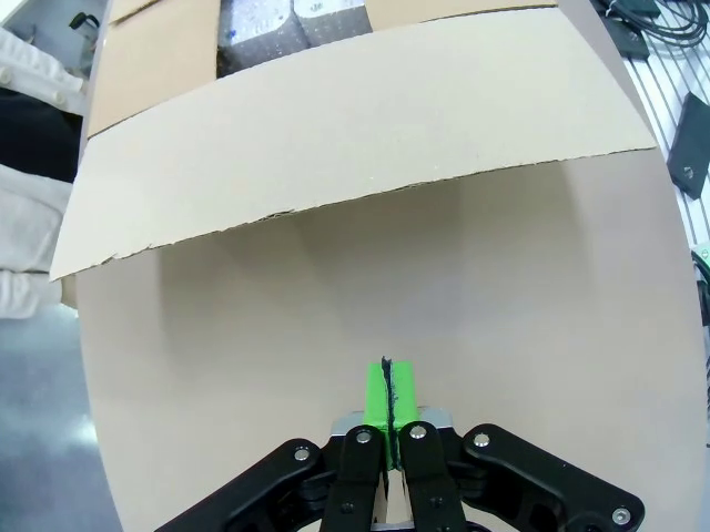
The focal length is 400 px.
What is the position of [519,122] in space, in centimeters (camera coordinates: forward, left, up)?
(16.0, -7.5, 6.5)

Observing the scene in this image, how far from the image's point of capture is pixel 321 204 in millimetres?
167

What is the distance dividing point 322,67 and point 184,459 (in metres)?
0.344

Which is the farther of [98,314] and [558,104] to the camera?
[98,314]

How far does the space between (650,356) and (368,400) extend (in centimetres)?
26.5

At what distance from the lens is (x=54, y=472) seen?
1450 millimetres

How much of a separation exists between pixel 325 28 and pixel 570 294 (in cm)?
27.4

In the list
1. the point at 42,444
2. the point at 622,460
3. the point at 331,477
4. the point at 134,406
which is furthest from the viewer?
the point at 42,444

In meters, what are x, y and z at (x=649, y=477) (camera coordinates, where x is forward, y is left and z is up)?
(0.236, -0.250, -0.175)

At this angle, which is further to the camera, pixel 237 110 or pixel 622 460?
pixel 622 460

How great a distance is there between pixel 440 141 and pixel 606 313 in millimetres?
204

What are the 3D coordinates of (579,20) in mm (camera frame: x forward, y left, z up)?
(288, -219, 239)

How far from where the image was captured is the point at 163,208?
19.3cm

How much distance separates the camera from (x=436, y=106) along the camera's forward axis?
0.175 m

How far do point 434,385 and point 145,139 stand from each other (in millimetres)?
264

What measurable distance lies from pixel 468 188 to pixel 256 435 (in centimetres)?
26.3

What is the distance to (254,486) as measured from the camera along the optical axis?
3.52 inches

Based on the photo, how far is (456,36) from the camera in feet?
0.639

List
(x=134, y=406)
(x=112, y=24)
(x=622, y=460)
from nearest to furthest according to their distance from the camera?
1. (x=622, y=460)
2. (x=112, y=24)
3. (x=134, y=406)

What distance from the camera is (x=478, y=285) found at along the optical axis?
0.287 m

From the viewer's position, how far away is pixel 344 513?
0.261ft

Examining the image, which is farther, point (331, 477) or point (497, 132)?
point (497, 132)

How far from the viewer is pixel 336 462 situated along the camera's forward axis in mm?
102
